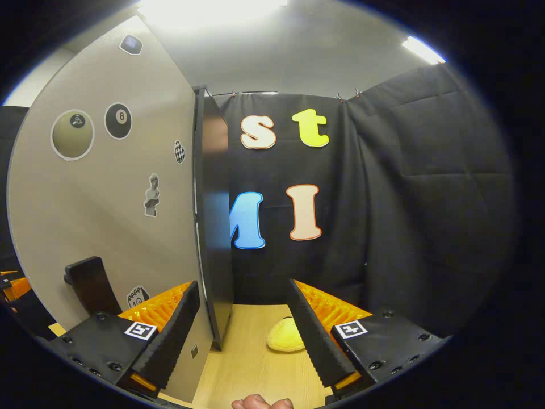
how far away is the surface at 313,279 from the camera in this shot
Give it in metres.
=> 0.874 metres
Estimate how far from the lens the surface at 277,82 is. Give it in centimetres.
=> 92.8 centimetres
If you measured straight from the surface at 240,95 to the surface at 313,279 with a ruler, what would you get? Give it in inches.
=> 48.5 inches
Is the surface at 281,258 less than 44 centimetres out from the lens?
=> no
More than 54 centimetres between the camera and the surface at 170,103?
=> no
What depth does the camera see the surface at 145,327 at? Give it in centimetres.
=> 5.1 centimetres
